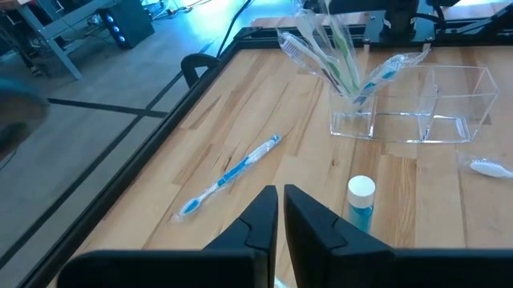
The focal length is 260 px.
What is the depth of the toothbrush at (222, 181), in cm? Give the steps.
Actual size ≈ 18.7 cm
Opposite edges: (179, 216), (279, 136)
Size in the image = √((279 − 179)² + (216 − 136)²) = 128 px
Depth = focal length × actual size ÷ size in the image = 260 × 18.7 ÷ 128 = 38.0 cm
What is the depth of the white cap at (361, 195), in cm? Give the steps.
Actual size ≈ 2.8 cm
Opposite edges: (361, 175), (361, 207)
Size in the image = 207 − 175 = 32 px
Depth = focal length × actual size ÷ size in the image = 260 × 2.8 ÷ 32 = 22.8 cm
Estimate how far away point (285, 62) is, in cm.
57.3
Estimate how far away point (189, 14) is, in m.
3.64
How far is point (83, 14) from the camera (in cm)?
289.7
